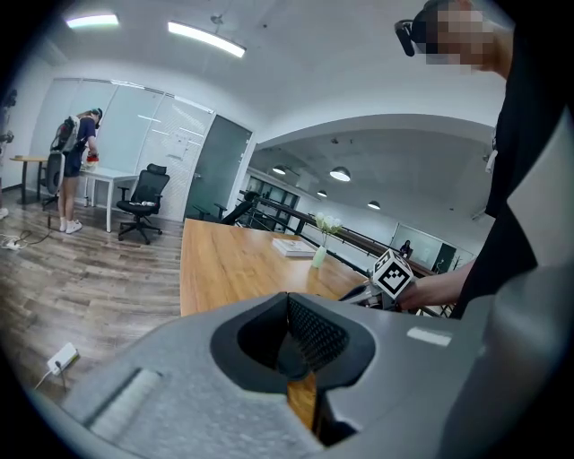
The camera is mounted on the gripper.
depth from camera for the spot at pixel (360, 116)
1089 millimetres
distance from camera to the spot at pixel (203, 226)?
724 millimetres
What's the distance from my viewpoint to the spot at pixel (387, 233)?
4694 millimetres
